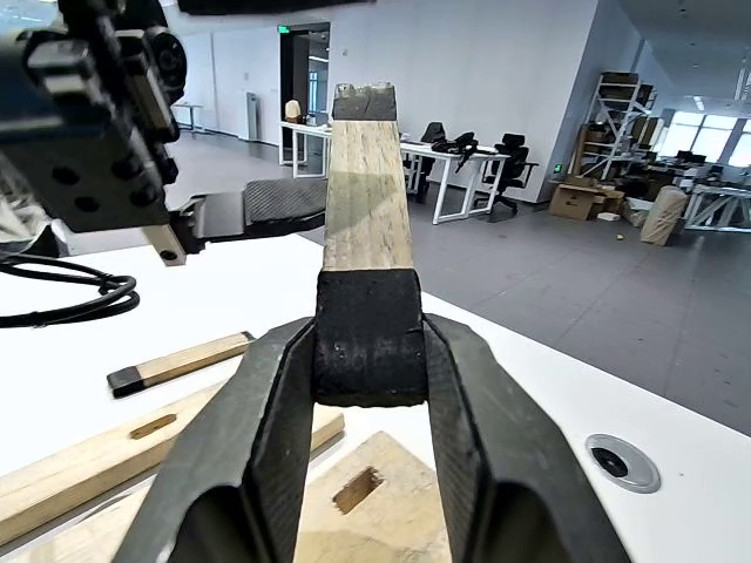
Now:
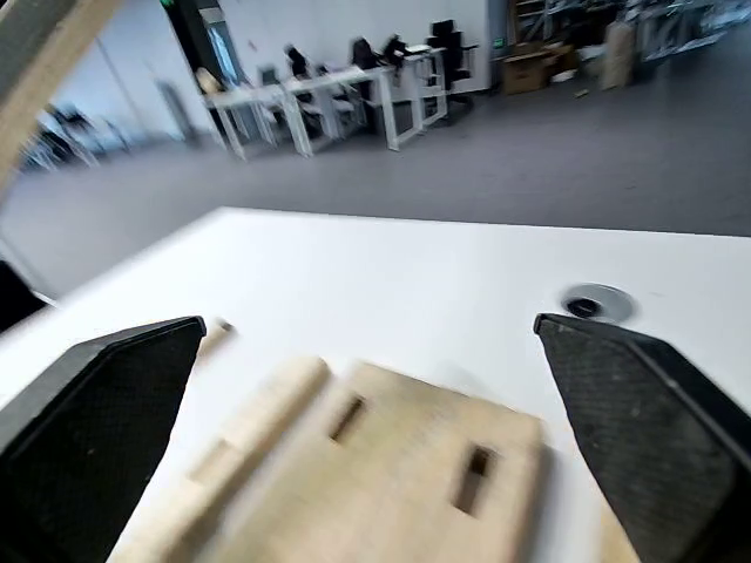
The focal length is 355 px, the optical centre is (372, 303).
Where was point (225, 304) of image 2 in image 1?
[257, 321]
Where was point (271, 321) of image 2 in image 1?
hidden
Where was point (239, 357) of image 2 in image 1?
hidden
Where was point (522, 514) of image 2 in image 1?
out of view
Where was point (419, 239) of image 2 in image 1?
hidden
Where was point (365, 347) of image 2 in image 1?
[385, 420]
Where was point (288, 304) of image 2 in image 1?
hidden
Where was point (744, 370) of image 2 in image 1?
out of view
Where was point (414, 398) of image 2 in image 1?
[433, 501]
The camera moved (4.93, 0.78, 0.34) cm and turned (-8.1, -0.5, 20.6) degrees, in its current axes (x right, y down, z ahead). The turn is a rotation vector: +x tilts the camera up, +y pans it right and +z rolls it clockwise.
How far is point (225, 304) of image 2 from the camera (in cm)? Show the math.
Same point in image 1: (257, 321)
Lens distortion: small
With the camera's turn undone = (257, 321) rotated by (8.1, 0.5, -20.6) degrees = (266, 310)
Shift in x = 266 - 225 = 41 px
Pixels from centre = 266 - 372 = -106 px
Depth = (focal length * move right - pixels from centre * move ahead) / shift = (355 * 4.93 - (-106) * 0.34) / 41 = (1750.15 - (-36.04)) / 41 = 1786.19 / 41 = 43.6 cm
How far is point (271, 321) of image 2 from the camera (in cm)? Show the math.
Same point in image 1: hidden, so can't triangulate
Depth: about 39.1 cm
